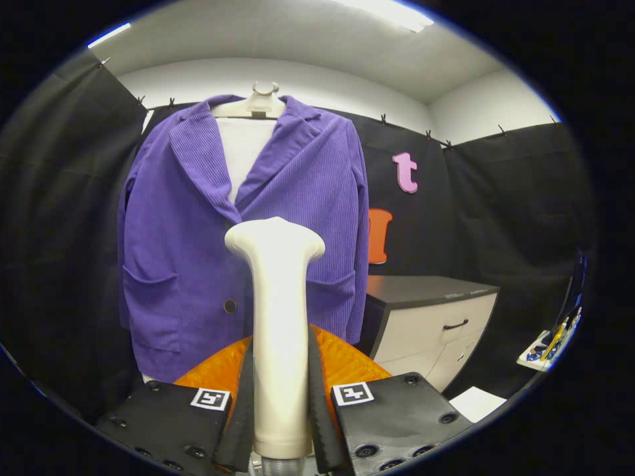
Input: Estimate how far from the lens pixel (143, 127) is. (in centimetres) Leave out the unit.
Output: 87.4
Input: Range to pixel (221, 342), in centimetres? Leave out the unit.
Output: 26.5
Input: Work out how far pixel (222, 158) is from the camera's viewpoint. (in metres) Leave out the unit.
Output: 0.306
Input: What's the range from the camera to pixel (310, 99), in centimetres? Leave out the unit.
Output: 125.1
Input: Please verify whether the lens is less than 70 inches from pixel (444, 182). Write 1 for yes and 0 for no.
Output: 1
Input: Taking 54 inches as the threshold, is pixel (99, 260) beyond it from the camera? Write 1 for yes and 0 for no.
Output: 0
